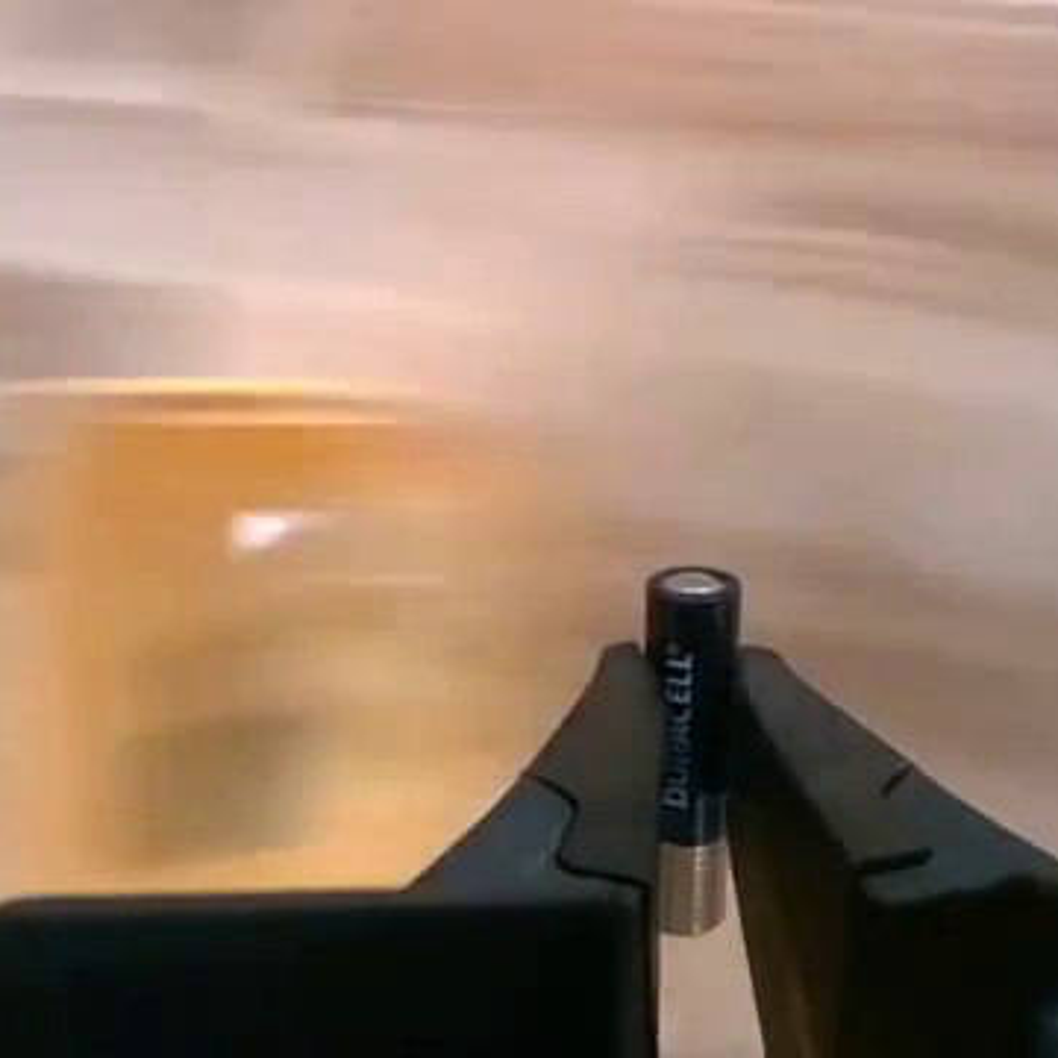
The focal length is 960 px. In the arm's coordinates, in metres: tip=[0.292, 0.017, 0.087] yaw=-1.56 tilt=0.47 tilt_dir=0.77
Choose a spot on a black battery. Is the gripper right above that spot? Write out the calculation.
Black battery: pixel (695, 706)
Spot straight below the gripper: (810, 609)
Gap right in the image ≈ 0.003 m
Gap up in the image ≈ 0.001 m
Image right, in the arm's axes = (cos(yaw), sin(yaw)) = (cos(-1.56), sin(-1.56)) = (0.011, -1.000)
Image up, in the arm's axes = (-sin(yaw), cos(yaw)) = (1.000, 0.011)
Move = gap right * image right + gap up * image up = 0.003 * (0.011, -1.000) + 0.001 * (1.000, 0.011) = (0.001, -0.003) m
New position = tip + move = (0.292, 0.017) + (0.001, -0.003) = (0.293, 0.014) m
Length of the move = sqrt(0.001^2 + (-0.003)^2) = 0.003 m
Lined up (within 0.02 m)? 0.003 < 0.02, so yes
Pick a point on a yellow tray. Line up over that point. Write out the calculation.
Yellow tray: pixel (204, 648)
Spot straight below the gripper: (810, 609)
Gap right in the image ≈ -0.152 m
Gap up in the image ≈ -0.014 m
Image right, in the arm's axes = (cos(yaw), sin(yaw)) = (cos(-1.56), sin(-1.56)) = (0.011, -1.000)
Image up, in the arm's axes = (-sin(yaw), cos(yaw)) = (1.000, 0.011)
Move = gap right * image right + gap up * image up = -0.152 * (0.011, -1.000) + (-0.014) * (1.000, 0.011) = (-0.016, 0.152) m
New position = tip + move = (0.292, 0.017) + (-0.016, 0.152) = (0.276, 0.169) m
Length of the move = sqrt((-0.016)^2 + 0.152^2) = 0.153 m
Already lined up (within 0.02 m)? 0.153 >= 0.02, so no
